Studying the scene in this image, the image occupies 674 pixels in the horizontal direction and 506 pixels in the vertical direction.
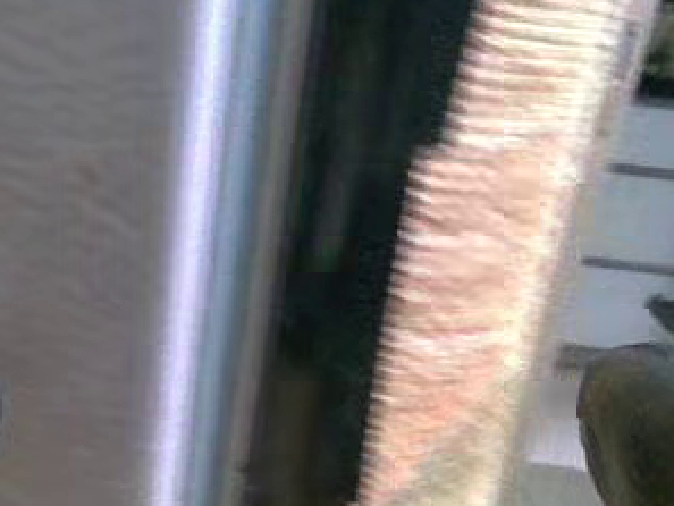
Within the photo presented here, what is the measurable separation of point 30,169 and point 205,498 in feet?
0.147

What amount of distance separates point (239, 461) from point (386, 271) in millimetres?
29

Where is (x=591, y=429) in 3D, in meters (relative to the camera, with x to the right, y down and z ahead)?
(0.029, 0.021, 0.111)

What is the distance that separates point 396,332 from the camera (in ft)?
0.331

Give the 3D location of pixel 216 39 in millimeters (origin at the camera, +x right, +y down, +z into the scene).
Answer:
(-13, -23, 98)

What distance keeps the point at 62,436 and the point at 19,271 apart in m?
0.021

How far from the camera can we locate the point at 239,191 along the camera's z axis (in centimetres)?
10.3

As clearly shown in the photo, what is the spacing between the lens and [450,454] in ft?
0.402

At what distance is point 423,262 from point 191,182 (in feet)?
0.089

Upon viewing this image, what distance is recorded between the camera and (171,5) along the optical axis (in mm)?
96

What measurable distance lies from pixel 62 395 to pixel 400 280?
41 millimetres

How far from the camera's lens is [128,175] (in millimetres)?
103

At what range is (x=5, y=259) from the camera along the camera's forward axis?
4.02 inches

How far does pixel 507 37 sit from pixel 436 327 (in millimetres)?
33

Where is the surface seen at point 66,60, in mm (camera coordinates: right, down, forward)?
(-30, -21, 100)

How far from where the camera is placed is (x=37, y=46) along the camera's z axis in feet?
0.325

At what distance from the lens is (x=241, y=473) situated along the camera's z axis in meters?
0.109

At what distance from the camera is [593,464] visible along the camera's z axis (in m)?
0.109
